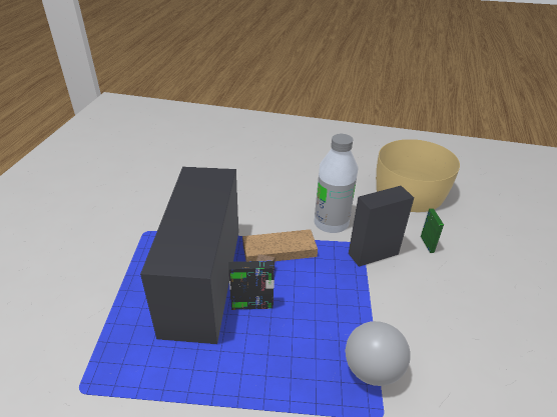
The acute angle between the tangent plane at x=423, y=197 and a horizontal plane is 84°.
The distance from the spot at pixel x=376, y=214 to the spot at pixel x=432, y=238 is 0.129 metres.
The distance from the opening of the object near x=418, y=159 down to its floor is 0.060 metres.
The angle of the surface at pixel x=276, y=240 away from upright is 90°.
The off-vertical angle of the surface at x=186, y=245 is 90°.
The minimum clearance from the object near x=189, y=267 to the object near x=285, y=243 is 0.010 metres.
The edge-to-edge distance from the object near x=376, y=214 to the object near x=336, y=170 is 0.050 metres.
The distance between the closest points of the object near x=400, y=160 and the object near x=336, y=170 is 0.075 metres.
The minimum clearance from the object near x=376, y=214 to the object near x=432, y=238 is 0.048 metres.
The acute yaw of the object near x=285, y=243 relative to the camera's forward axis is 78°.
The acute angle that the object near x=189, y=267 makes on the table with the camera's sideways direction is 87°.
